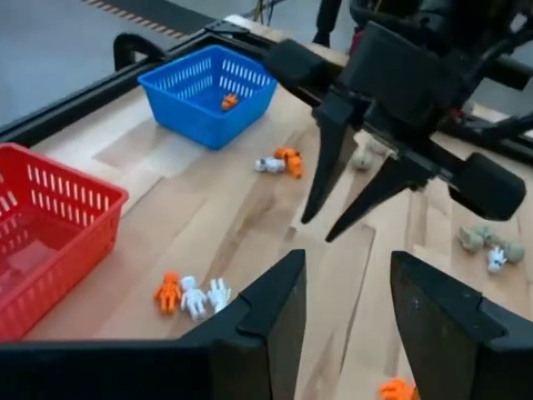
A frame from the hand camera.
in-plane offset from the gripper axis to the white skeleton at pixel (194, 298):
10.6 cm to the left and 10.9 cm down
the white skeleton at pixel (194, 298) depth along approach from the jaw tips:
14.0 cm
